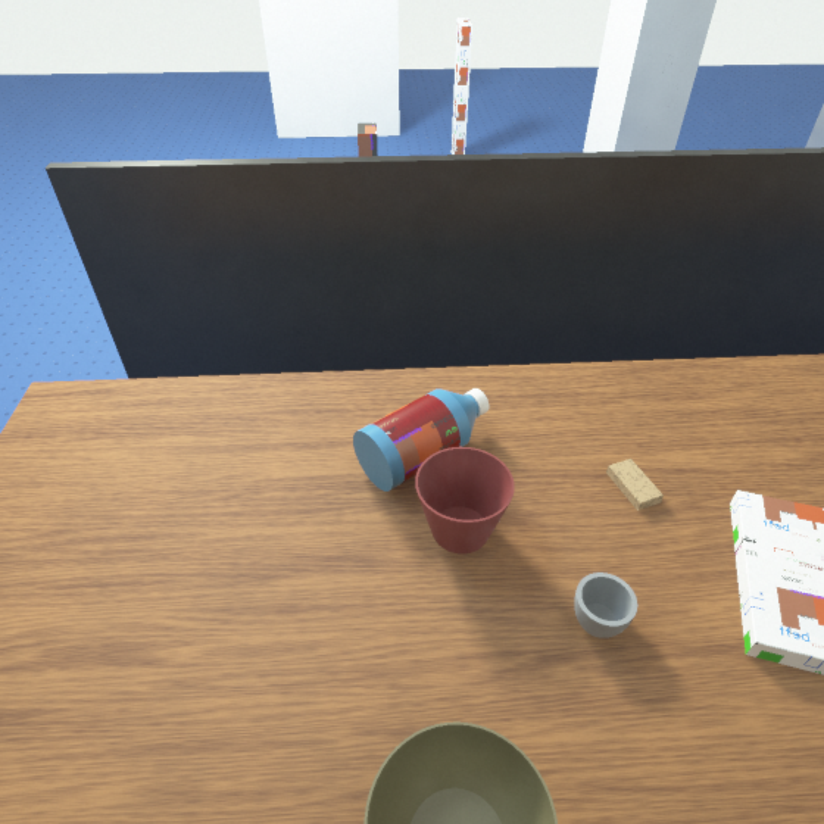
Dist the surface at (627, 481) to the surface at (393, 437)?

246 mm

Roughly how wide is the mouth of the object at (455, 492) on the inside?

85 mm

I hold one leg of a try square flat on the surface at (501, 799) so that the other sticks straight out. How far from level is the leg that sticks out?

46°

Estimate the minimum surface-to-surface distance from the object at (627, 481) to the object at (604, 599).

113 mm

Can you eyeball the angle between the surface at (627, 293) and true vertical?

0°

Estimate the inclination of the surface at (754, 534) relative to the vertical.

90°

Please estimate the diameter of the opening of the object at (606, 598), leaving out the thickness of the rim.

41 mm

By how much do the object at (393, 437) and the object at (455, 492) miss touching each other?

28 mm

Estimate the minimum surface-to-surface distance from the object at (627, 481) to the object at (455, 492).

141 mm

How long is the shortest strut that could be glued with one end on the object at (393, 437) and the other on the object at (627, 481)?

140 mm

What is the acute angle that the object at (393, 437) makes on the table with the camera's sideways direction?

39°

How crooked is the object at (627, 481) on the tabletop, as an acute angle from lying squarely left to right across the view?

69°

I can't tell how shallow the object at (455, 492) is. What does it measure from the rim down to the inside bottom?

68 mm

